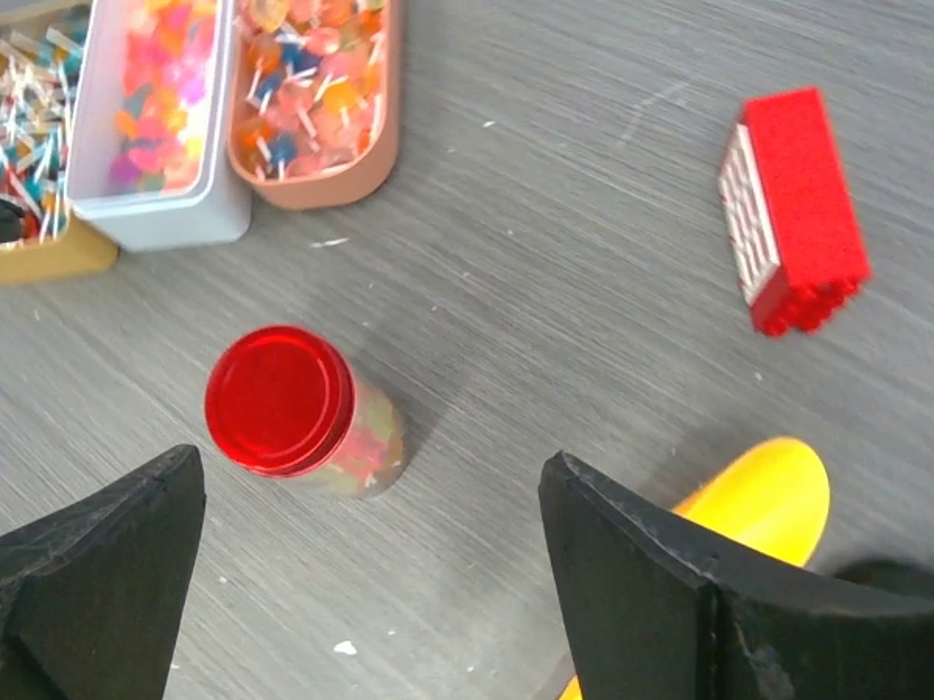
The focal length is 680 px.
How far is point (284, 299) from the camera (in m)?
0.427
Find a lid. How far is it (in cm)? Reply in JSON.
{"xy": [279, 392], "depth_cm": 27.8}
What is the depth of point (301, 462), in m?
0.270
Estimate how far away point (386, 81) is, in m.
0.396
